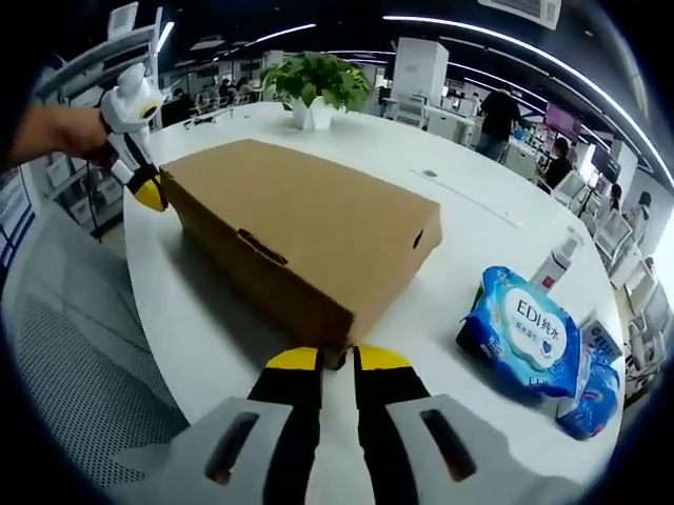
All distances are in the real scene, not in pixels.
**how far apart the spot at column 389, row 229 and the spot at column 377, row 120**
41.9 inches.

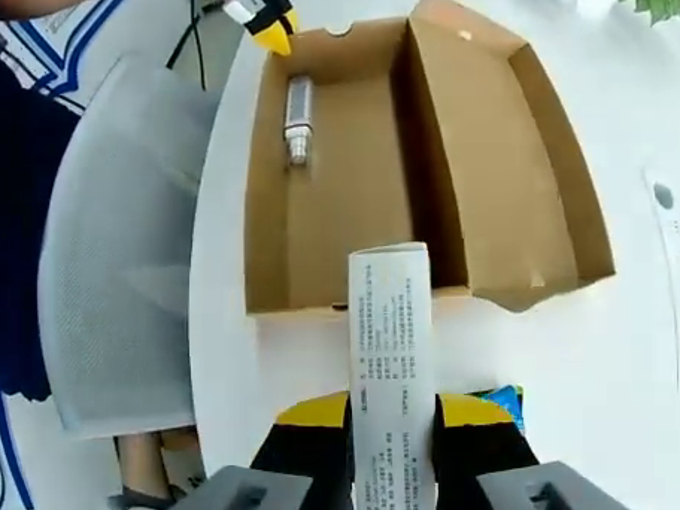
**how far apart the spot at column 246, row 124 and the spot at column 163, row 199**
5.6 inches.

